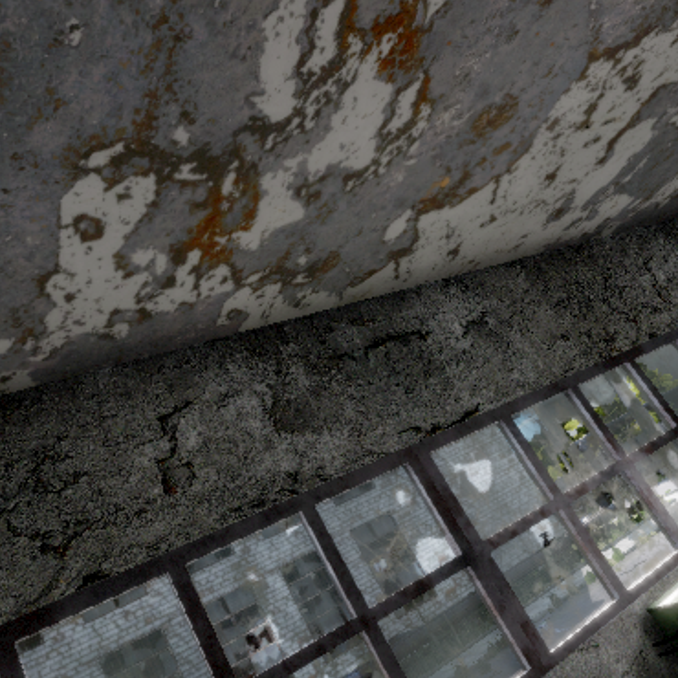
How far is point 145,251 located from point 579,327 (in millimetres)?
6074

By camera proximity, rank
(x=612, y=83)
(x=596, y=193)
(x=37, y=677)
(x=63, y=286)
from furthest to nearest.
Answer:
(x=37, y=677)
(x=596, y=193)
(x=612, y=83)
(x=63, y=286)

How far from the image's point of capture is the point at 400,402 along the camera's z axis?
6.35 metres

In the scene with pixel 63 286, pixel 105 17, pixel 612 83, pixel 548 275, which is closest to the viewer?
pixel 105 17

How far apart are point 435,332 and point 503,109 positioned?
8.63 feet

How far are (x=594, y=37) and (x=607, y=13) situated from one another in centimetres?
19

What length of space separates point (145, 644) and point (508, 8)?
44.3 meters

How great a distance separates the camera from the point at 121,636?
23.8 m

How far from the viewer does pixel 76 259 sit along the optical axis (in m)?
4.06

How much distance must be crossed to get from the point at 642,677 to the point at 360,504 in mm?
26903

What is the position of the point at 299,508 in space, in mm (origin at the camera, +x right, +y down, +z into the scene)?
(-372, 1591, 5269)

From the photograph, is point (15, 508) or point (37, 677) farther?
point (37, 677)

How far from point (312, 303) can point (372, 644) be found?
11.4ft

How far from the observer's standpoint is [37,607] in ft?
13.2

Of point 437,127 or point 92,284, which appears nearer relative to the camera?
point 92,284

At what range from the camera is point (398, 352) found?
6749 mm

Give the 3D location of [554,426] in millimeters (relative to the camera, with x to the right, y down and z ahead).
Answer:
(22537, 9483, 61711)

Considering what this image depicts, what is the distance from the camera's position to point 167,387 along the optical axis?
215 inches

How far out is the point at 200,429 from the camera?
5327mm

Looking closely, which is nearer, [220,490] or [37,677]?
[220,490]

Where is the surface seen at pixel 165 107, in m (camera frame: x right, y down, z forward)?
(-0.99, -1.28, 3.50)

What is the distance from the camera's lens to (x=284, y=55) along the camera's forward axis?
12.0 feet

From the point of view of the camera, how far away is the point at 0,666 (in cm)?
378
